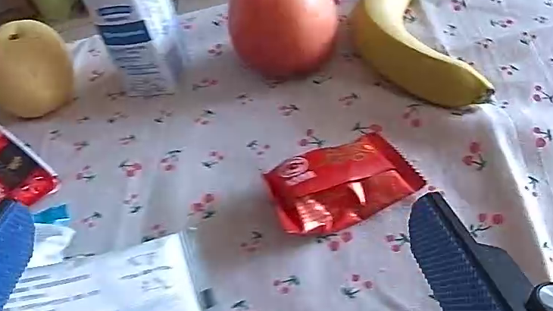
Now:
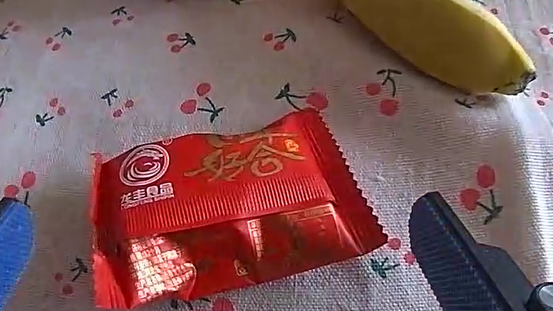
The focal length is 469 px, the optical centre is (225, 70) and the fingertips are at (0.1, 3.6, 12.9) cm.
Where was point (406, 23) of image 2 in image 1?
[418, 78]
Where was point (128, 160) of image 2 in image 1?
[282, 167]
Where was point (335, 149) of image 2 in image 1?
[391, 148]
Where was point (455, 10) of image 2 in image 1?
[445, 65]
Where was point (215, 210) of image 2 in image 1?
[337, 178]
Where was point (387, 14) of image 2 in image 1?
[407, 75]
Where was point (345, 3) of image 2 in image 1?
[382, 73]
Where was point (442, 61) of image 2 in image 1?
[441, 94]
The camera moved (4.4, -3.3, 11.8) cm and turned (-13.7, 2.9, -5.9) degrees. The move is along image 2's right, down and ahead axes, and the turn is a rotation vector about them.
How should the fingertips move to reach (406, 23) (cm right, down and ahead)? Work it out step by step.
Match in image 1: (418, 78)
Lens distortion: too large to triangulate
Estimated depth ≈ 15.0 cm
Right of the camera ≈ 6.1 cm
Down from the camera ≈ -1.6 cm
From the fingertips = (right, down, depth) − fingertips = (6.1, -1.6, 15.0) − (0.1, 3.6, 12.9) = (6.0, -5.2, 2.1) cm
Between the fingers? no
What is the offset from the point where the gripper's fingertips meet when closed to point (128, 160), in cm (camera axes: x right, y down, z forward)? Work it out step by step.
Match in image 1: (282, 167)
Lens distortion: small
With the camera's turn undone = (282, 167) rotated by (13.7, -2.9, 5.9) degrees = (253, 57)
Disparity in x = 253 − 128 = 125 px
Pixels from centre = 253 − 225 = 28 px
Depth = (focal length × move right − pixels from centre × move ahead) ÷ disparity = (469 × 4.4 − 28 × 11.8) ÷ 125 = (2063.6 − 330.4) ÷ 125 = 1733.2 ÷ 125 = 13.9 cm
Right of the camera = (x − centre x) × depth ÷ focal length = (128 − 225) × 13.9 ÷ 469 = -2.9 cm
Down from the camera = (y − centre y) × depth ÷ focal length = (160 − 70) × 13.9 ÷ 469 = 2.7 cm
From the fingertips = (right, down, depth) − fingertips = (-2.9, 2.7, 13.9) − (0.1, 3.6, 12.9) = (-3.0, -0.9, 1.0) cm
Between the fingers? maybe
